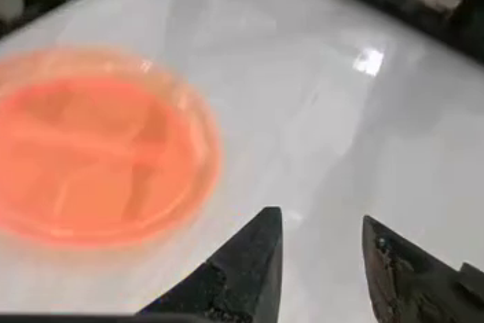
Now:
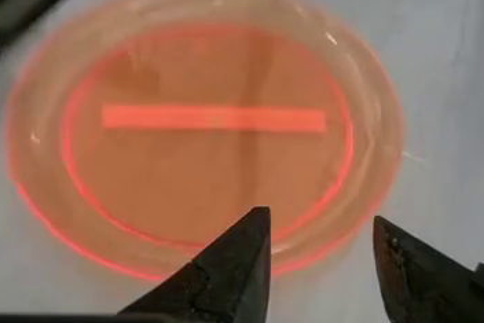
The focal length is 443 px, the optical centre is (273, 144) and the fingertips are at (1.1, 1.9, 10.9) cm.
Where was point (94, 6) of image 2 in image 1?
[22, 51]
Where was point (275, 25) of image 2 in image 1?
[151, 89]
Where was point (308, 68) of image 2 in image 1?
[166, 122]
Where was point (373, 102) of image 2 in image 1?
[202, 151]
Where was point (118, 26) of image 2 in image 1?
[38, 70]
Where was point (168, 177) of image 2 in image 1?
[57, 181]
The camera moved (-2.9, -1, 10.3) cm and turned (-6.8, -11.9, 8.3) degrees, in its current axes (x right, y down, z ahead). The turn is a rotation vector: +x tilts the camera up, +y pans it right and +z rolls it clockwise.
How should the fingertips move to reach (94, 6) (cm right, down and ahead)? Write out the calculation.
In image 1: (22, 51)
Lens distortion: small
With the camera's turn undone = (22, 51) rotated by (6.8, 11.9, -8.3) degrees = (114, 35)
Parallax in y = 35 − 6 = 29 px
Pixels from centre = 35 − 144 = -109 px
Depth = (focal length × move down − pixels from centre × move ahead) / parallax = (443 × (-1) − (-109) × 10.3) / 29 = (-443 − (-1122.7)) / 29 = 679.7 / 29 = 23.4 cm
Right of the camera = (x − centre x) × depth / focal length = (94 − 273) × 23.4 / 443 = -9.5 cm
Down from the camera = (y − centre y) × depth / focal length = (6 − 144) × 23.4 / 443 = -7.3 cm
From the fingertips = (right, down, depth) − fingertips = (-9.5, -7.3, 23.4) − (1.1, 1.9, 10.9) = (-10.6, -9.2, 12.5) cm
Between the fingers? no
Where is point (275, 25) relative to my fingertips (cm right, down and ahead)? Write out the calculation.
In image 1: (151, 89)
Lens distortion: small
With the camera's turn undone = (151, 89) rotated by (6.8, 11.9, -8.3) degrees = (234, 49)
Parallax in x = 234 − 275 = -41 px
Pixels from centre = 234 − 273 = -39 px
Depth = (focal length × move right − pixels from centre × move ahead) / parallax = (443 × (-2.9) − (-39) × 10.3) / (-41) = (-1284.7 − (-401.7)) / (-41) = -883 / (-41) = 21.5 cm
Right of the camera = (x − centre x) × depth / focal length = (275 − 273) × 21.5 / 443 = 0.1 cm
Down from the camera = (y − centre y) × depth / focal length = (25 − 144) × 21.5 / 443 = -5.8 cm
From the fingertips = (right, down, depth) − fingertips = (0.1, -5.8, 21.5) − (1.1, 1.9, 10.9) = (-1.0, -7.7, 10.6) cm
Between the fingers? no
